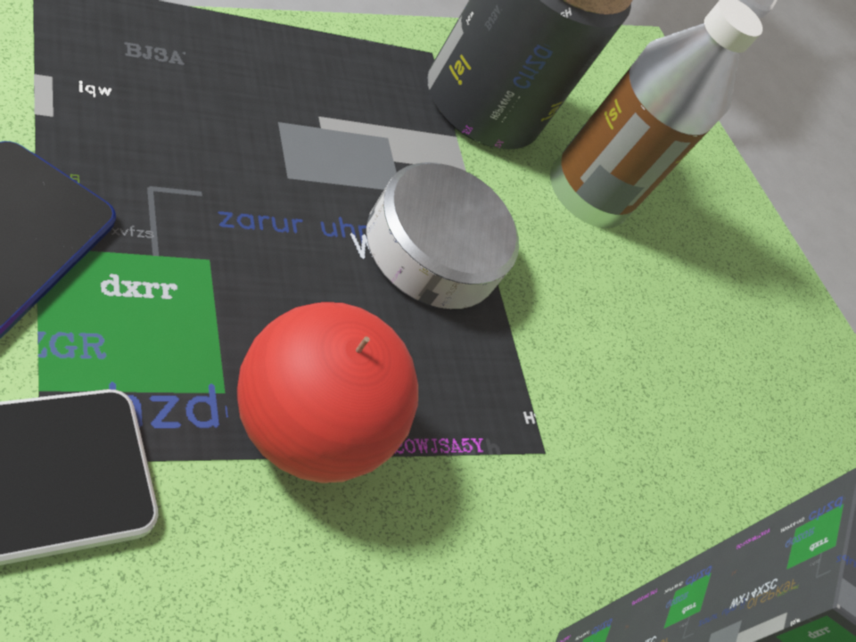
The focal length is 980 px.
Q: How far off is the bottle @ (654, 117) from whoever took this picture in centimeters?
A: About 58.5cm
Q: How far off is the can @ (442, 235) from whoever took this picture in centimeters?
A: About 54.3cm
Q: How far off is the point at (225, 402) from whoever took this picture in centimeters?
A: About 47.3cm
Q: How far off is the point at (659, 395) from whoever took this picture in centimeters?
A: About 60.0cm
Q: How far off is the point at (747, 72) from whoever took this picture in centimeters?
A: About 272.7cm
